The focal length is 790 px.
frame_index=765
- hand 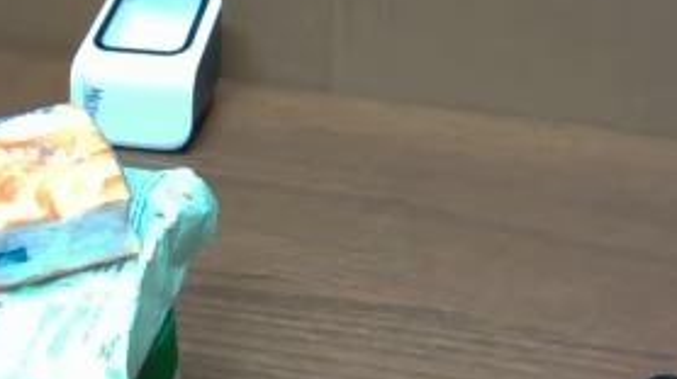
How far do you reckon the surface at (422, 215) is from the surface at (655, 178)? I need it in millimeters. 173
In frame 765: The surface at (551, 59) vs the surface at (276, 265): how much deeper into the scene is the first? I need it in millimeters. 163
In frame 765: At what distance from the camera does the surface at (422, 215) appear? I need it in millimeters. 495
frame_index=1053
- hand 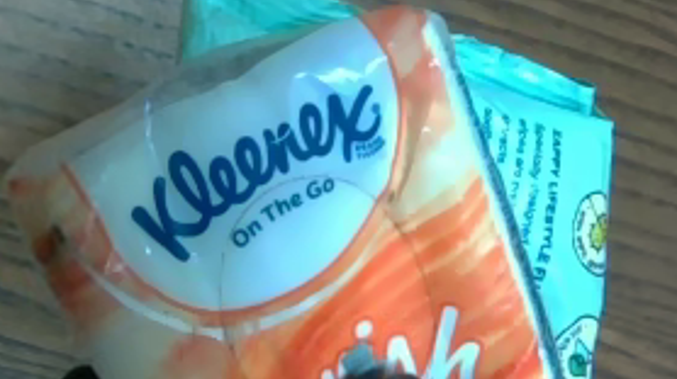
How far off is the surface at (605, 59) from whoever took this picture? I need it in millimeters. 267
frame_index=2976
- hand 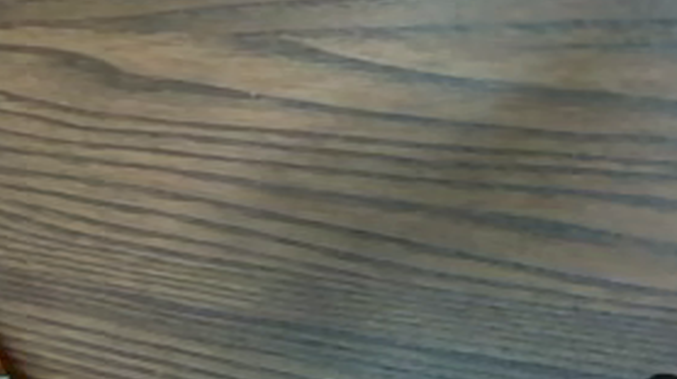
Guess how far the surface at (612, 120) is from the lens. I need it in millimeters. 180
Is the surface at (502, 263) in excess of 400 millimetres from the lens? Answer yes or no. No.
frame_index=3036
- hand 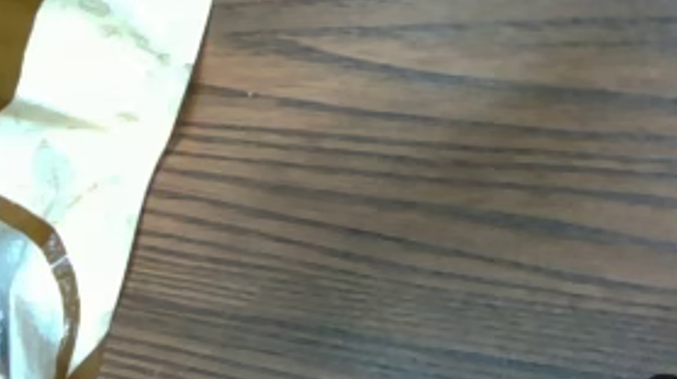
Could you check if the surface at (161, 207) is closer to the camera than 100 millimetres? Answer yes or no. No.
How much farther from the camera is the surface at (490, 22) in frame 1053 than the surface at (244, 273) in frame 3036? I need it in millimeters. 38
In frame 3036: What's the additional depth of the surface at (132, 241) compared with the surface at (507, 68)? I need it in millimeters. 34
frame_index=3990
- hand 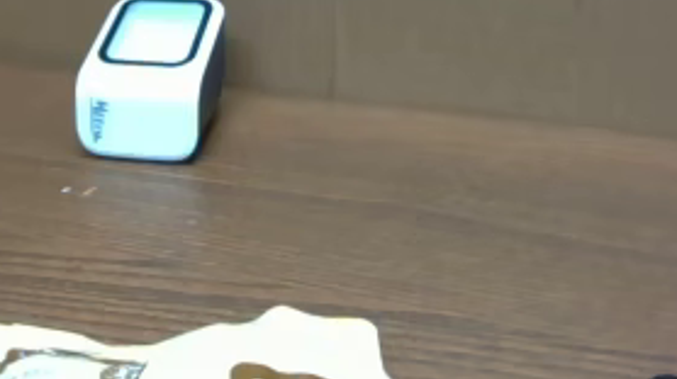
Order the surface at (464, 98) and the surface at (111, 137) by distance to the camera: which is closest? surface at (111, 137)
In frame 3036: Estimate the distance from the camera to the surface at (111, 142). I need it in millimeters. 210
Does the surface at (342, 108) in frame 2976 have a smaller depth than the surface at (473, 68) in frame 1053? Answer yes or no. No.
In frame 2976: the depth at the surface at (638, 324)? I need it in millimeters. 186
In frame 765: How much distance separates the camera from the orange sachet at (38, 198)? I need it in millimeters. 236
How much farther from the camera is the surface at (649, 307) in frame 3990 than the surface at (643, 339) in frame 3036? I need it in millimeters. 244
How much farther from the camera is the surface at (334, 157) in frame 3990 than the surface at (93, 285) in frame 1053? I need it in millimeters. 483
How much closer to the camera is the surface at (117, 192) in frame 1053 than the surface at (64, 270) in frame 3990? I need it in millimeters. 353
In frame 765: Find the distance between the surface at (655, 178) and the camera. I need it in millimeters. 554
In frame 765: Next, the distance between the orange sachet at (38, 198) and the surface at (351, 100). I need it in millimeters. 422
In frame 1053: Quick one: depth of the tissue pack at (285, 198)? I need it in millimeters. 85
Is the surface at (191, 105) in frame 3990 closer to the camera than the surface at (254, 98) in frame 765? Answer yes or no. Yes.
